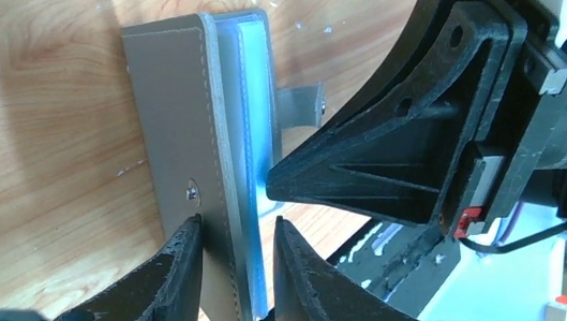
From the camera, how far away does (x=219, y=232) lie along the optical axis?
0.148 meters

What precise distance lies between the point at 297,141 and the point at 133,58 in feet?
0.381

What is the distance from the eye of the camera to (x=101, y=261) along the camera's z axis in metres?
0.182

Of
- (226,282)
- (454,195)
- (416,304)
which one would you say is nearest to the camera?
(226,282)

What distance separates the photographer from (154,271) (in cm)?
9.6

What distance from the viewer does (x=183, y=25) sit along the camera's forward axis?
13.5 cm

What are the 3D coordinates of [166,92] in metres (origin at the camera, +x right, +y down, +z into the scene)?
(-0.040, -0.023, 0.154)

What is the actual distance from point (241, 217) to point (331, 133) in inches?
3.09

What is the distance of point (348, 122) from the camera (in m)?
0.207

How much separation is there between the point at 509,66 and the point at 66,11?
0.156 metres

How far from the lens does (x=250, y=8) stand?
22.5cm

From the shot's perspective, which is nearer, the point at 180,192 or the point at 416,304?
the point at 180,192

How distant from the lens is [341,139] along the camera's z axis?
0.206m

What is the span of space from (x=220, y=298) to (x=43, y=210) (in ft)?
0.238

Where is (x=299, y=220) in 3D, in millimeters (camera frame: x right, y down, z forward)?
(9, 36, 276)

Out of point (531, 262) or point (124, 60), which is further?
point (531, 262)

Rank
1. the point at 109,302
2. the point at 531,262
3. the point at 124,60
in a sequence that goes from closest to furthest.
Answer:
the point at 109,302
the point at 124,60
the point at 531,262

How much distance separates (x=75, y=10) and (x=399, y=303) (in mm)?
325

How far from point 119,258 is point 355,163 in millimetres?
111

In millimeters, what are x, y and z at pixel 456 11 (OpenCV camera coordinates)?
(60, -52, 170)

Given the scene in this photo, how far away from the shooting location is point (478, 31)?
0.159m

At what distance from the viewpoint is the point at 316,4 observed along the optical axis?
0.262 meters

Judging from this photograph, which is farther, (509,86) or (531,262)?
(531,262)
